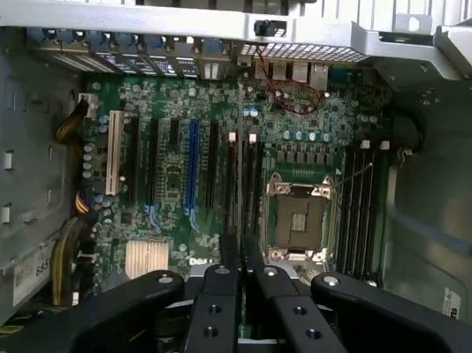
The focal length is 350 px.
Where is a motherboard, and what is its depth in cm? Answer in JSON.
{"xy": [191, 161], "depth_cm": 36.4}
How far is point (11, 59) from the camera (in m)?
0.239
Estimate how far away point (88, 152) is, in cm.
36.2
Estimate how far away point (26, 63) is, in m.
0.259
